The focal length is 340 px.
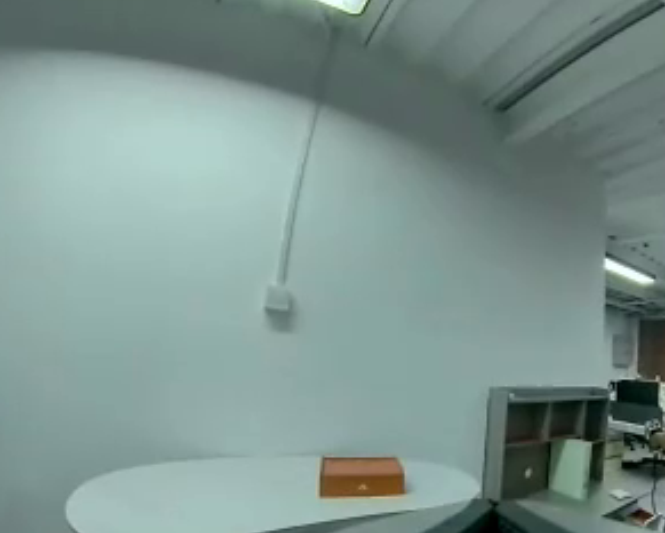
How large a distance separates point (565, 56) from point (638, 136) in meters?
0.805

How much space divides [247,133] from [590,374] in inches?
88.52

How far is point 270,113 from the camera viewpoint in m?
1.497

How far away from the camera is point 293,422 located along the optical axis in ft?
4.252

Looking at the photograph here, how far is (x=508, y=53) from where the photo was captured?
1451mm

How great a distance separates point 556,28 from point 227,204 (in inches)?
60.51

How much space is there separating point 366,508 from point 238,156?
4.268 feet

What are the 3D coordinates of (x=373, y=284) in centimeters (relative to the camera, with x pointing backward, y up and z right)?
(-145.8, -7.3, 16.5)

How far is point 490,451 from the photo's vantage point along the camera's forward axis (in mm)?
1384

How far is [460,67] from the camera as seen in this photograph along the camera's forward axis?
164.0cm

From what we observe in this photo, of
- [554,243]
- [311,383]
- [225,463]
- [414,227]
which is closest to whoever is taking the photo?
[225,463]

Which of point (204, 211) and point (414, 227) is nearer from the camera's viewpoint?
point (204, 211)

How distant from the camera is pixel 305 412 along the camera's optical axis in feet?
4.299

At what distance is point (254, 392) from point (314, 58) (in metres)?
1.416

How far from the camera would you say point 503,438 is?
51.88 inches

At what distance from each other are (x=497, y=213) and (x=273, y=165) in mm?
1080

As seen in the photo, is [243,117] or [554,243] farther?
[554,243]

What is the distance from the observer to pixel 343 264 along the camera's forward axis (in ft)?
4.751

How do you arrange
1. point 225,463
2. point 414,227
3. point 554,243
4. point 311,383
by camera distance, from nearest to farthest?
point 225,463
point 311,383
point 414,227
point 554,243

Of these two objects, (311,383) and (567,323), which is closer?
(311,383)

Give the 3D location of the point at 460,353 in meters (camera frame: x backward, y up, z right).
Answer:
(-1.485, -0.395, 0.569)

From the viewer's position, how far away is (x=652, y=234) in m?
2.453

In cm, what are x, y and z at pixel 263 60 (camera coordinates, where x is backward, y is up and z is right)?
(-153.0, 87.4, -34.1)
